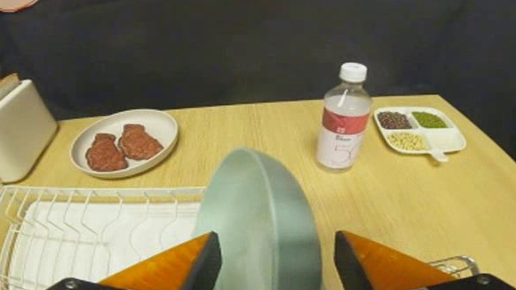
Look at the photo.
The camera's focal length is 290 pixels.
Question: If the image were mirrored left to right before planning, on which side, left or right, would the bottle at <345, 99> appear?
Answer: left

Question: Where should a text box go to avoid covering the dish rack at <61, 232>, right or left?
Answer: right

